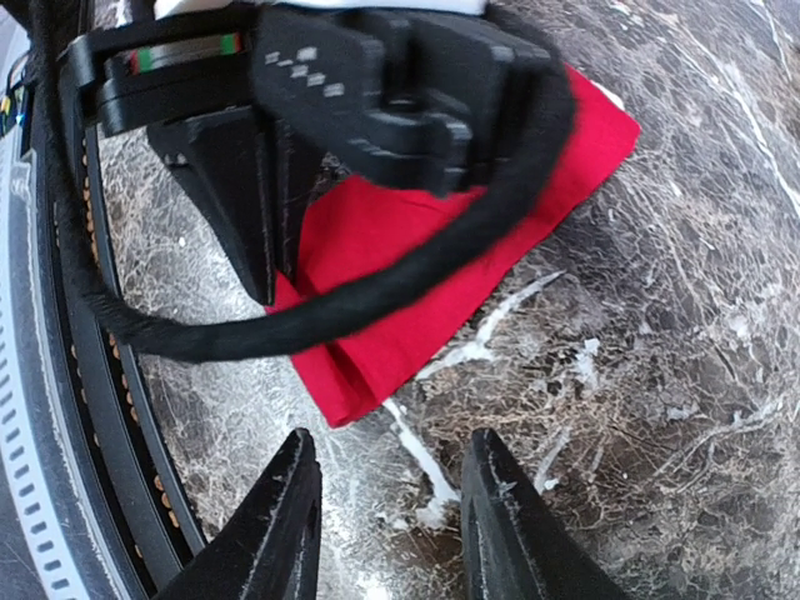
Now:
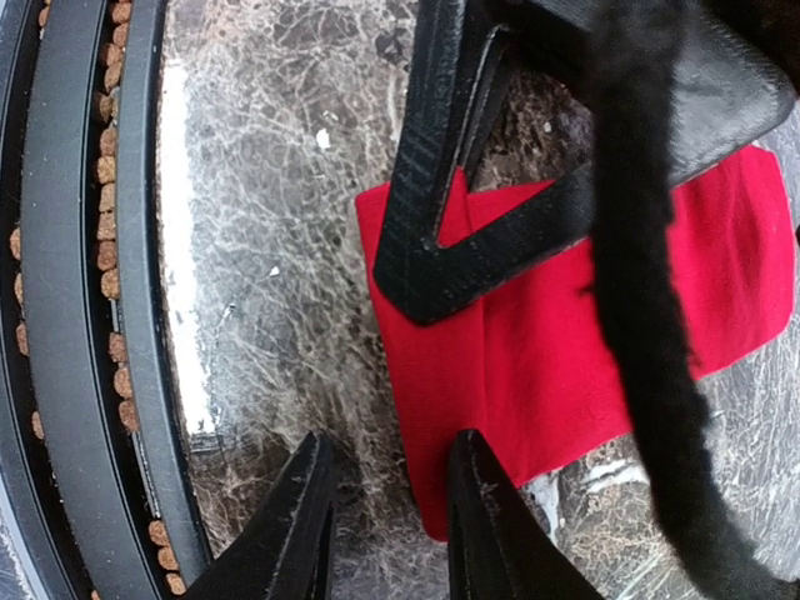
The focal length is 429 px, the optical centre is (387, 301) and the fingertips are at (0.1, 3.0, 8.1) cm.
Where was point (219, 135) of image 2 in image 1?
[141, 262]
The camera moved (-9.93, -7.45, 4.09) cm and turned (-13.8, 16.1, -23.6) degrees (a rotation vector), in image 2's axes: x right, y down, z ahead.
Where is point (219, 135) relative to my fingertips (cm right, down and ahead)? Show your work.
Match in image 1: (141, 262)
Lens distortion: too large to triangulate
Estimated depth ≈ 9.3 cm
Right of the camera ≈ -4.0 cm
Down from the camera ≈ -4.0 cm
Offset = (right, down, depth) − fingertips = (-4.0, -4.0, 9.3) − (0.1, 3.0, 8.1) = (-4.1, -7.0, 1.2) cm
Would the fingertips close on that exact spot? no
